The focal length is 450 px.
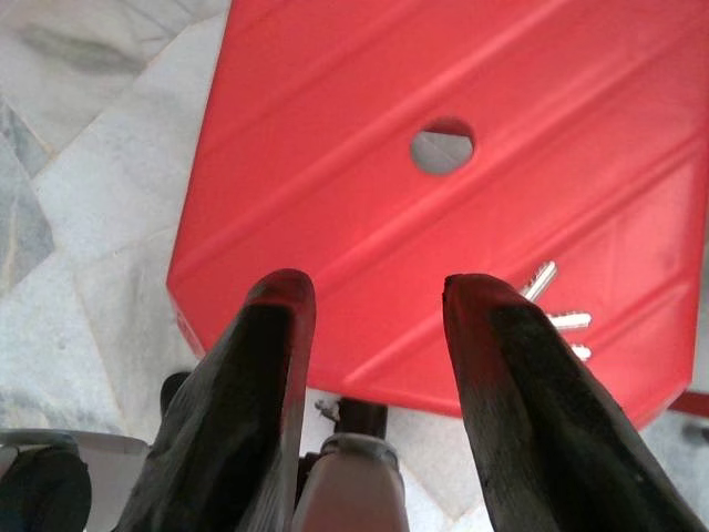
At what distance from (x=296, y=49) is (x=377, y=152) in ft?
0.24

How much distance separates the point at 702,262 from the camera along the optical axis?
0.21m

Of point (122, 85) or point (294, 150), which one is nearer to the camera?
point (294, 150)

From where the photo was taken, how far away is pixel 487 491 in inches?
2.92

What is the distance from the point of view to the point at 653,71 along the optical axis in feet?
0.72

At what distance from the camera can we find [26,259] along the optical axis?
28.27 inches

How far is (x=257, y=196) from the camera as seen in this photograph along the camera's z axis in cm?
23.0

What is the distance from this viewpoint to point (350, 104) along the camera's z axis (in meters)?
0.23

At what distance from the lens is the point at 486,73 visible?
8.89 inches

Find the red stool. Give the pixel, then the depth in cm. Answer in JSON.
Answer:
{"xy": [442, 200], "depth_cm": 21.9}

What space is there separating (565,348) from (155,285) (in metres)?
0.70

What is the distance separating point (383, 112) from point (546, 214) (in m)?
0.10

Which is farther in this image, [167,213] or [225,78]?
[167,213]

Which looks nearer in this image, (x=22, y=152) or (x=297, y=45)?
(x=297, y=45)

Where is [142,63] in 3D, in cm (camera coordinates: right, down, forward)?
(-35.1, -32.9, 73.9)

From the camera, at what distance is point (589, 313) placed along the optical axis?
205 mm

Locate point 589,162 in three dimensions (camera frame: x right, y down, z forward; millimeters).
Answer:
(115, -48, 215)

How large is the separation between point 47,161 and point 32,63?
0.18m
